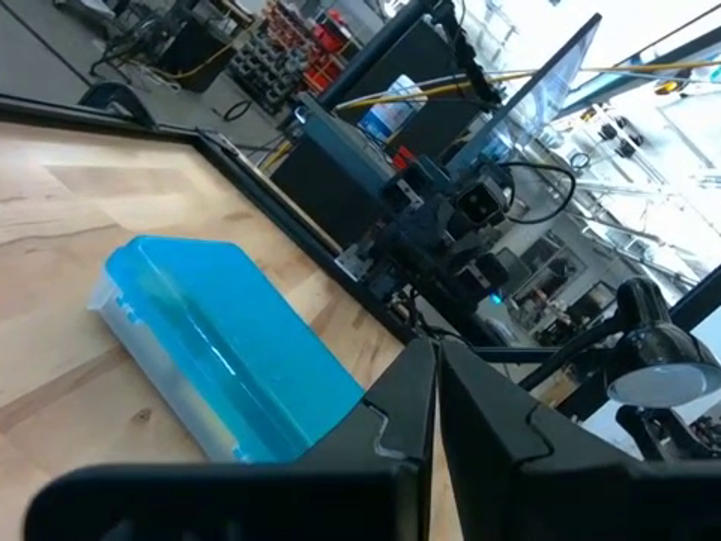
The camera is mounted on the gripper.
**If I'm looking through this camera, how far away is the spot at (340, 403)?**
It's 305 millimetres away.

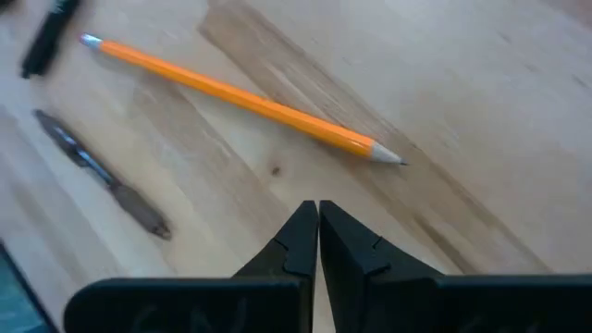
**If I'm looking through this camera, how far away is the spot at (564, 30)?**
It's 81 millimetres away.

